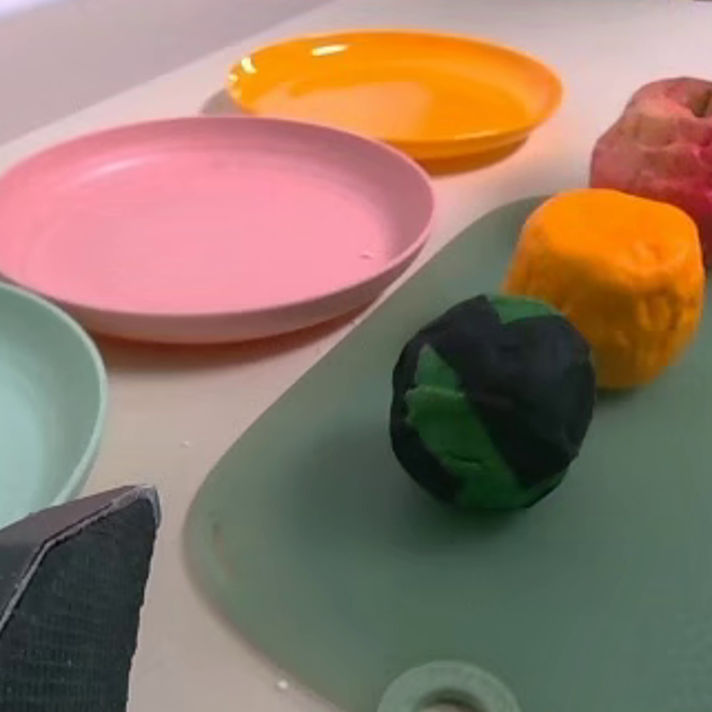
Operator: Measure the width of the dark green-and-black ball @ <495, 380> from the image. Tell me briefly.
Robot: A gripper closing on the dark green-and-black ball @ <495, 380> needs an opening of about 5.5 cm.
Operator: Depth estimate for the pink plate @ <214, 227>, please. Tell me briefly.
Robot: In this image, the depth of the pink plate @ <214, 227> is roughly 38.6 cm.
Operator: How far off is the dark green-and-black ball @ <495, 380> from the pink plate @ <214, 227>? Tell me briefly.
Robot: Going straight from the pink plate @ <214, 227> to the dark green-and-black ball @ <495, 380> covers 20.7 cm.
